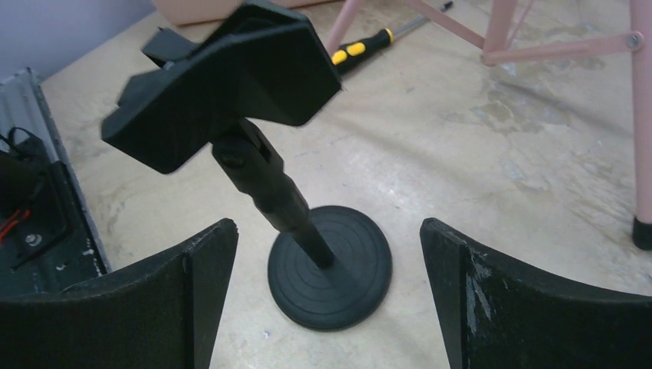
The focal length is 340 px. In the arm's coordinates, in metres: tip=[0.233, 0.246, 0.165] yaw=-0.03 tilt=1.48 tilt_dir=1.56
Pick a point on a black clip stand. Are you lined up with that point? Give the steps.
Black clip stand: pixel (257, 73)
Where the gripper would land if lowered vertically: (368, 304)
Gap right in the picture ≈ -0.005 m
Gap up in the picture ≈ 0.013 m
Picture right, in the arm's axes = (cos(yaw), sin(yaw)) = (cos(-0.03), sin(-0.03)) = (1.000, -0.030)
Picture up, in the arm's axes = (-sin(yaw), cos(yaw)) = (0.030, 1.000)
Move = gap right · picture right + gap up · picture up = -0.005 · (1.000, -0.030) + 0.013 · (0.030, 1.000) = (-0.005, 0.013) m
Goal = tip + move = (0.233, 0.246) + (-0.005, 0.013) = (0.228, 0.259) m
Length of the move = √((-0.005)² + 0.013²) = 0.014 m
Lined up (within 0.02 m)? 0.014 < 0.02, so yes
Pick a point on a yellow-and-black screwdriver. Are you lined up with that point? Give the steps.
Yellow-and-black screwdriver: pixel (356, 51)
Where the gripper would land if lowered vertically: (368, 304)
Gap right in the picture ≈ 0.008 m (measured in the arm's xy plane; from this camera angle, the point appears left of the landing spot)
Gap up in the picture ≈ 0.280 m
Picture right, in the arm's axes = (cos(yaw), sin(yaw)) = (cos(-0.03), sin(-0.03)) = (1.000, -0.030)
Picture up, in the arm's axes = (-sin(yaw), cos(yaw)) = (0.030, 1.000)
Move = gap right · picture right + gap up · picture up = 0.008 · (1.000, -0.030) + 0.280 · (0.030, 1.000) = (0.016, 0.280) m
Goal = tip + move = (0.233, 0.246) + (0.016, 0.280) = (0.249, 0.526) m
Length of the move = √(0.016² + 0.280²) = 0.280 m
Lined up (within 0.02 m)? 0.280 ≥ 0.02, so no
